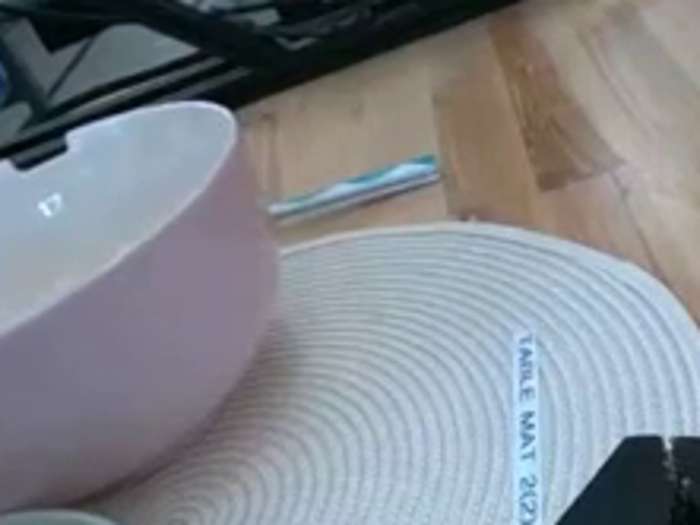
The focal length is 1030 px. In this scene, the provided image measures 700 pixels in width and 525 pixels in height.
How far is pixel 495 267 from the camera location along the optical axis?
41.8 cm

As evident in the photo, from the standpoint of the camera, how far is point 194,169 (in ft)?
1.426

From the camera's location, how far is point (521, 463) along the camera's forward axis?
0.311 meters

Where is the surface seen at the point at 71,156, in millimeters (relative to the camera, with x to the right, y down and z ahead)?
(-116, -45, 483)

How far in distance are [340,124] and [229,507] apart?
0.349m

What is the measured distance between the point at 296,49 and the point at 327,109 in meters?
0.088

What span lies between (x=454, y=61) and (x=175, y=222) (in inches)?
14.83

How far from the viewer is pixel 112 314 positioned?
0.329 metres

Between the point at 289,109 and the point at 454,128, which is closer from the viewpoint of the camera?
the point at 454,128

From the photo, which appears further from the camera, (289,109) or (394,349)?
(289,109)

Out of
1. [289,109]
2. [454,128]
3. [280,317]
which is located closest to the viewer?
[280,317]

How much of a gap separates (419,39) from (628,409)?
0.485 metres

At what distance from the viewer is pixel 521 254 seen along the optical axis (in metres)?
0.420

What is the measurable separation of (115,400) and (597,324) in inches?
6.32

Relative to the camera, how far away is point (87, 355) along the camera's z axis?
330mm

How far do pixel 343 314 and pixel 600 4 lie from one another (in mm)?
328

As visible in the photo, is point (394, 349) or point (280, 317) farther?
point (280, 317)

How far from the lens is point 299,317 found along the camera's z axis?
1.484 ft

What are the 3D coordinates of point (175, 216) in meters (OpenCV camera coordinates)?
(-0.051, -0.014, 0.338)

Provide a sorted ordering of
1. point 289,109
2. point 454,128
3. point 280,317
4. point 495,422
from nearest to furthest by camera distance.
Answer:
1. point 495,422
2. point 280,317
3. point 454,128
4. point 289,109

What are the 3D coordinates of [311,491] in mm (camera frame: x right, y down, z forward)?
(-11, 76, 345)

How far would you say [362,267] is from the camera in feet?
1.531

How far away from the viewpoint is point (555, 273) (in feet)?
1.299
